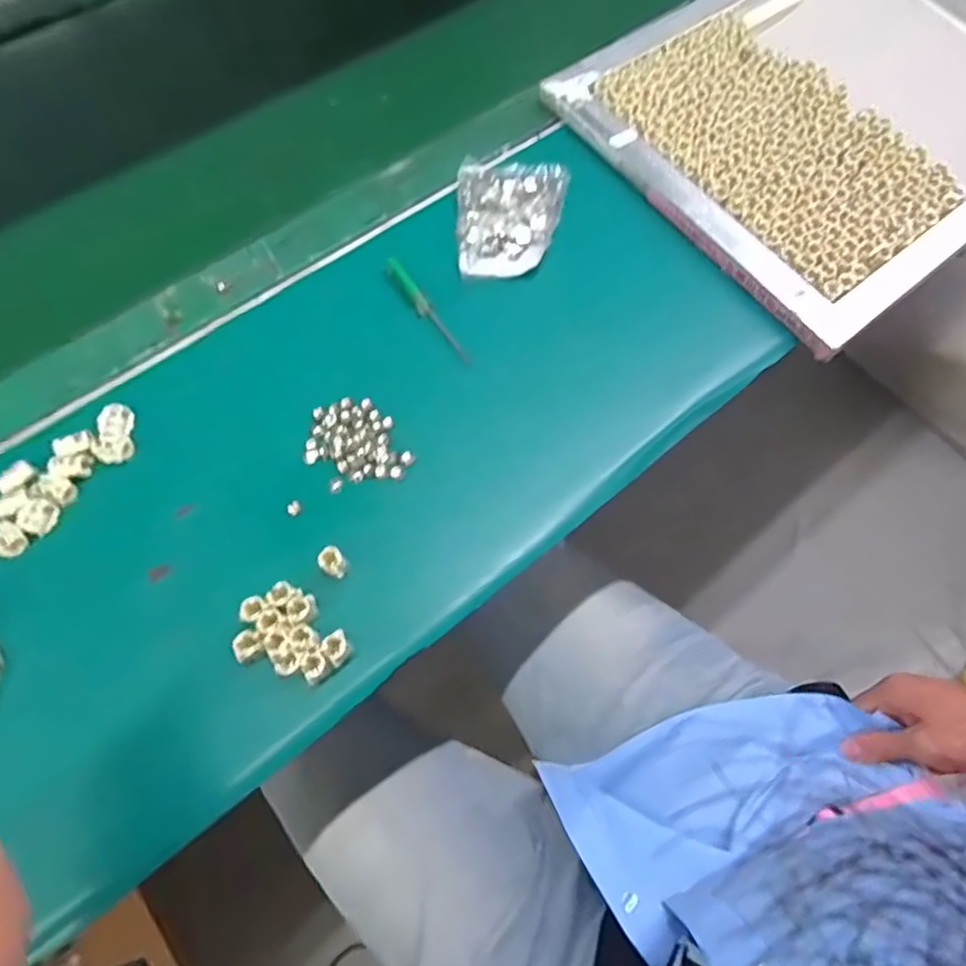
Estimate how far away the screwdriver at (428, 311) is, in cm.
51.7
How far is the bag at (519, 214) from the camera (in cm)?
55.3
